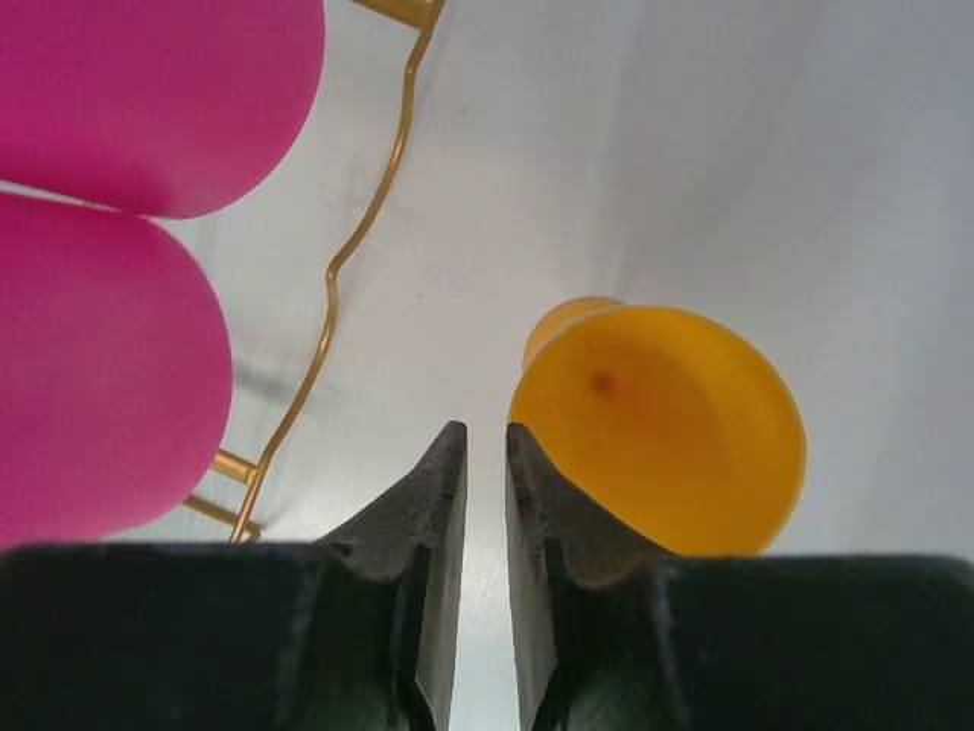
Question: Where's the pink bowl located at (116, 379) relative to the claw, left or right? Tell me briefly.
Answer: For alignment with the pink bowl located at (116, 379), the direction of travel is left.

